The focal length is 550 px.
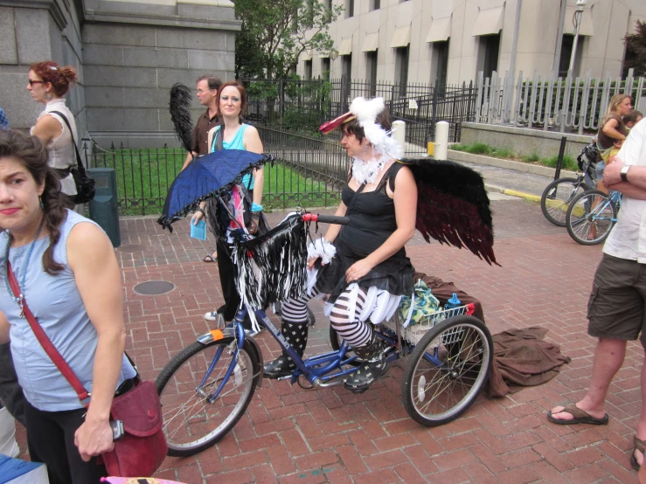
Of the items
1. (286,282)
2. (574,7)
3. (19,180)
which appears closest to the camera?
(19,180)

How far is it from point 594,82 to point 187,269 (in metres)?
11.2

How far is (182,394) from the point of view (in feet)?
9.60

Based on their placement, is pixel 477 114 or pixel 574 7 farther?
pixel 574 7

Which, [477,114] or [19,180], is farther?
[477,114]

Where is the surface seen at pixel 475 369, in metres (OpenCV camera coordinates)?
(1.01, 0.85, 3.62)

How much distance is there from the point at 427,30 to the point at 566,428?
77.9 feet

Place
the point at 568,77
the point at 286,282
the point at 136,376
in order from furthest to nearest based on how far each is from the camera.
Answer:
the point at 568,77 > the point at 286,282 > the point at 136,376

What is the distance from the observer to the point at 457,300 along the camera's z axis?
11.5ft

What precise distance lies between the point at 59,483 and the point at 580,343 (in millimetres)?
3925

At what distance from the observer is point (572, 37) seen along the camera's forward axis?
21.2 meters

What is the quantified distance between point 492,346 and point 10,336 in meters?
2.68

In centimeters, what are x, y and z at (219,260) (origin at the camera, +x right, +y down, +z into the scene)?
(-82, 15, 434)

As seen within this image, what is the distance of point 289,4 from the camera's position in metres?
19.0

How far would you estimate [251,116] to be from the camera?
18.7 metres

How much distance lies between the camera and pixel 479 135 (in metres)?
15.3

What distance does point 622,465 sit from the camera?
304cm

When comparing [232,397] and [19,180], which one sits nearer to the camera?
[19,180]

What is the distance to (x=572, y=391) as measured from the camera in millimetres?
3768

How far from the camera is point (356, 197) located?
10.9 feet

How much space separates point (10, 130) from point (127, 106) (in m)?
13.9

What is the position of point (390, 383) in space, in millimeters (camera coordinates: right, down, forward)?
(481, 1009, 3896)

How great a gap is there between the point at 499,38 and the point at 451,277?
60.0 feet
